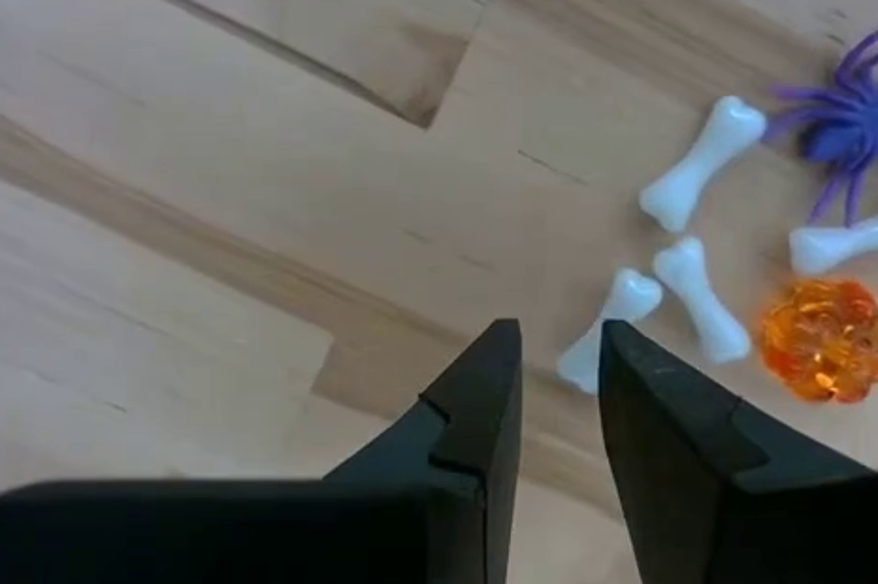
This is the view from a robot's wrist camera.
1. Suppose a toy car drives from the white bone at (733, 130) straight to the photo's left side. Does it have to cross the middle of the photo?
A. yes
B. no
A. yes
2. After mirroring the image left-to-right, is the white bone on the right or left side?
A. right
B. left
B. left
